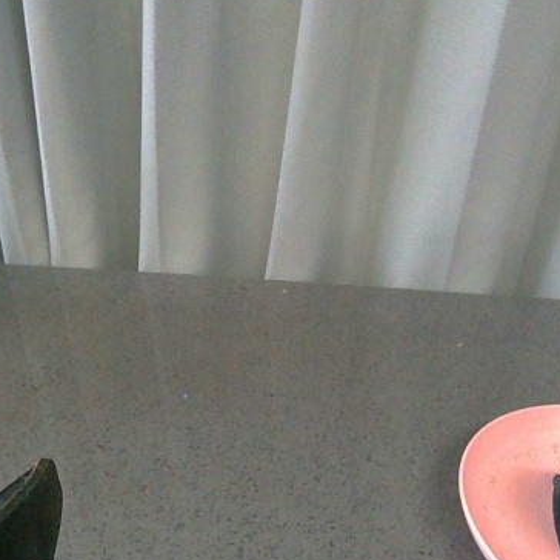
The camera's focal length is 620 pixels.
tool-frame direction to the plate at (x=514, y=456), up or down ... down
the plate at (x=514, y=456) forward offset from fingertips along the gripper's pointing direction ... 28 cm
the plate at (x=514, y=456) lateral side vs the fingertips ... right
